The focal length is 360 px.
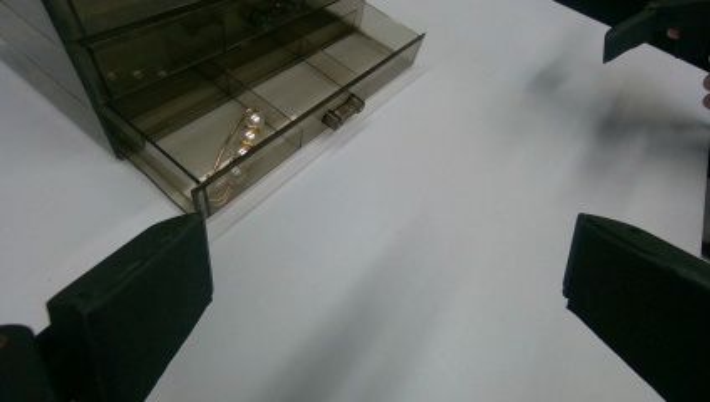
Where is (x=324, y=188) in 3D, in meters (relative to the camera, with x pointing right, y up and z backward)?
(-0.019, 0.008, -0.223)

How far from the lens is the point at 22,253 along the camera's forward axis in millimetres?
167

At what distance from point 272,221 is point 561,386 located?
0.172 m

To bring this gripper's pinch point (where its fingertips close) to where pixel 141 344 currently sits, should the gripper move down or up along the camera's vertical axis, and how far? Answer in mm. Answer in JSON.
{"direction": "down", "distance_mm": 18}

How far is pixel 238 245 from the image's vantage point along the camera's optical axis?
0.191 meters

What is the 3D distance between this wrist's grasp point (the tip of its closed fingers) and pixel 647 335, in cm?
6.7

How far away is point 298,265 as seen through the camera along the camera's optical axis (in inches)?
7.53

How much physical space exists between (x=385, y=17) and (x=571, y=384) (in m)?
0.286

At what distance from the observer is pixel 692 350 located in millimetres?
61

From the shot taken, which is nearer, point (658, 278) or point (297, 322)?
point (658, 278)

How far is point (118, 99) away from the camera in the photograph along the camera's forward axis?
18.2cm

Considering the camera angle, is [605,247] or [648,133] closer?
[605,247]

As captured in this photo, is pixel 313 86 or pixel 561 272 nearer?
pixel 561 272

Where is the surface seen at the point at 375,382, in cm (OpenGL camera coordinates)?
(0.9, -8.3, -16.6)

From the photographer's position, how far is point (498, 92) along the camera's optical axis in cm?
32.1

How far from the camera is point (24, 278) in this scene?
0.530ft

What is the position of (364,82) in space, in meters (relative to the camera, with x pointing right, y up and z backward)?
(0.006, 0.083, -0.254)

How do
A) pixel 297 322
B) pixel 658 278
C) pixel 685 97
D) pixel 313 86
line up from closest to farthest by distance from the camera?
pixel 658 278 → pixel 297 322 → pixel 313 86 → pixel 685 97

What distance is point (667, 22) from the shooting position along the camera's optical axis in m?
0.268

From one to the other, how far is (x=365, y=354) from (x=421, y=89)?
21.5 centimetres

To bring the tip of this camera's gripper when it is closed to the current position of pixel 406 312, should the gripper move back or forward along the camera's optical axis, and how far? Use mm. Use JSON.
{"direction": "forward", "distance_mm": 74}

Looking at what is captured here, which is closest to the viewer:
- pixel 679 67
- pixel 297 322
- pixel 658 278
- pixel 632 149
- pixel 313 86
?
pixel 658 278

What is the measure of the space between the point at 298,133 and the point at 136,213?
99 mm

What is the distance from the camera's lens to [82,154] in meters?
0.203

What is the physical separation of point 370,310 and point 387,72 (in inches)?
7.15

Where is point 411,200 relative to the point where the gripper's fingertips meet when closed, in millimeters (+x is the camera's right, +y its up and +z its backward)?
(26, 8, -118)

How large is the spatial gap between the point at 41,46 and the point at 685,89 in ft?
1.828
